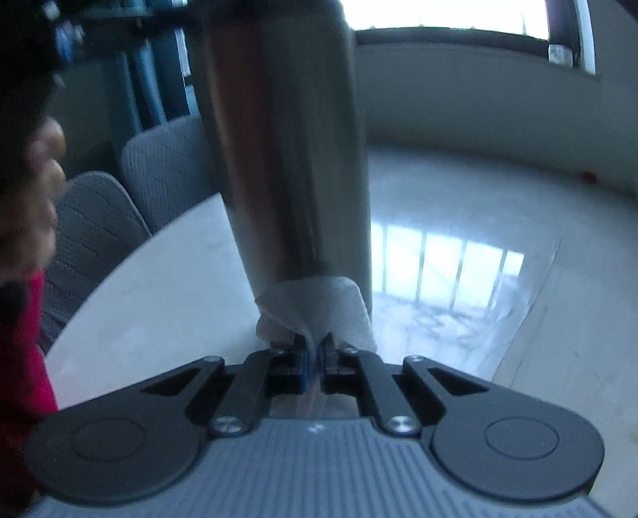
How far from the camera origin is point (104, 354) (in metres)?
0.250

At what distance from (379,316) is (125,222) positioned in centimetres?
74.0

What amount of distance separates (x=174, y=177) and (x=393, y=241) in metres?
0.767

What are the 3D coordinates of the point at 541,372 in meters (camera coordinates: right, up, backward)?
(0.163, -0.071, -0.172)

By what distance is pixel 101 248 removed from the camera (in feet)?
1.997

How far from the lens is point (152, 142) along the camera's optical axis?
2.387 ft

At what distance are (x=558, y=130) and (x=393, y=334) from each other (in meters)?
0.676

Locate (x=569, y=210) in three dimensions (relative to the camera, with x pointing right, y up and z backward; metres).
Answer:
(0.401, 0.109, -0.356)

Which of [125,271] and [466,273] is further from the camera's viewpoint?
[125,271]

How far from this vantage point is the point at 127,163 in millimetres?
669

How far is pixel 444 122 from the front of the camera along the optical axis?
625 millimetres

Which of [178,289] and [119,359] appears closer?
[119,359]

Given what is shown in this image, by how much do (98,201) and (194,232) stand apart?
16.26 inches

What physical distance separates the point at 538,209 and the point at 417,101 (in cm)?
44.0

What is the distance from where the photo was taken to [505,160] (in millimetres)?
569

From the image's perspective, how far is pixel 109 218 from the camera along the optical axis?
619 mm

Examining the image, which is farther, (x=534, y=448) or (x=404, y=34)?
(x=404, y=34)

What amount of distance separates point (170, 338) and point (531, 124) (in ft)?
2.641

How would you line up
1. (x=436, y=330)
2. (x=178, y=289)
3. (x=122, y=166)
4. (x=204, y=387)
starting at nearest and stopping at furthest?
(x=204, y=387) → (x=436, y=330) → (x=178, y=289) → (x=122, y=166)

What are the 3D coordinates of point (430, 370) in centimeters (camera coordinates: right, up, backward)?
(3.1, -2.8, -8.1)

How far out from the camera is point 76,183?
52.4cm

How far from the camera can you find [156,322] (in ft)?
0.918

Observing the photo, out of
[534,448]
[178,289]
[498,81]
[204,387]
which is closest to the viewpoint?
[534,448]
